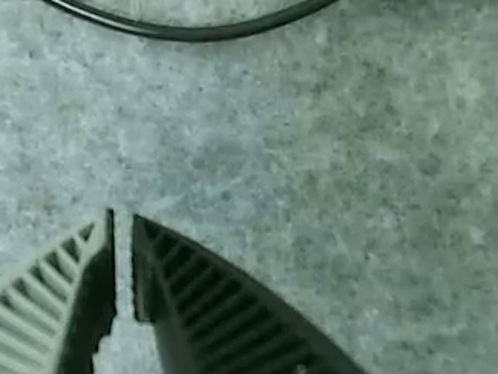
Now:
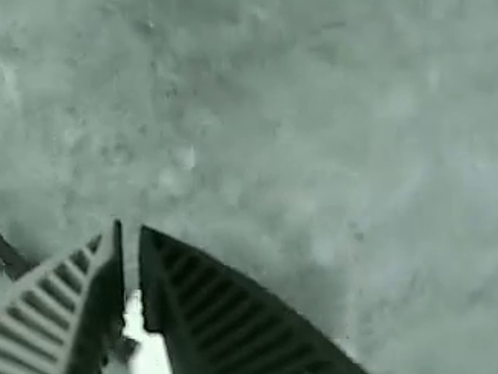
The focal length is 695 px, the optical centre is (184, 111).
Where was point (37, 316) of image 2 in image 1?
on the gripper
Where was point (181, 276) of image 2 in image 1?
on the gripper
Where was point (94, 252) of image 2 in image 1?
on the gripper
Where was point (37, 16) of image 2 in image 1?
out of view
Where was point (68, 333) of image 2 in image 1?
on the gripper
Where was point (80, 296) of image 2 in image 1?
on the gripper
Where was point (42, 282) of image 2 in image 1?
on the gripper
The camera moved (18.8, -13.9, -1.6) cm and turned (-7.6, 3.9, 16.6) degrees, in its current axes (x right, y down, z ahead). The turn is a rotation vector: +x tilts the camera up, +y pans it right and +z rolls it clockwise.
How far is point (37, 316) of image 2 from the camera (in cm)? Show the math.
In image 1: it moves with the camera, so can't triangulate
Estimated depth ≈ 9.5 cm
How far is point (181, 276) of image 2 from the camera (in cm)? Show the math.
In image 1: it moves with the camera, so can't triangulate
Estimated depth ≈ 10.6 cm
